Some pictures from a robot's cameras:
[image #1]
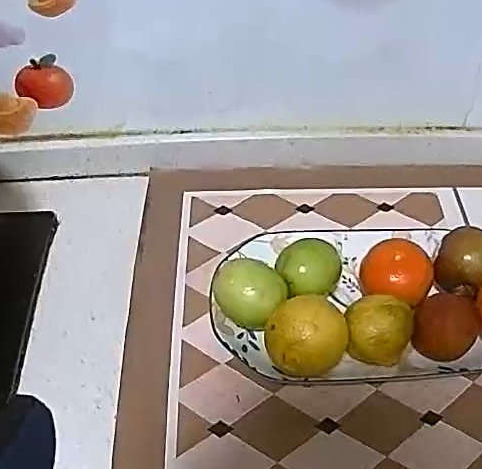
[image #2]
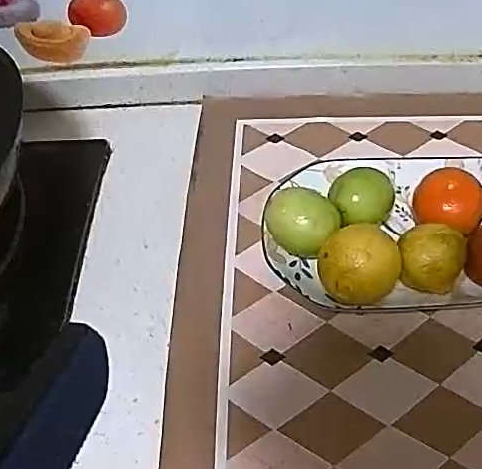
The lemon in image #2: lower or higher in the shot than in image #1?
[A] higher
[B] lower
[A]
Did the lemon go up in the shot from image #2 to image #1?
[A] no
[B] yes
[A]
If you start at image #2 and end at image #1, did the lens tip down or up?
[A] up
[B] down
[A]
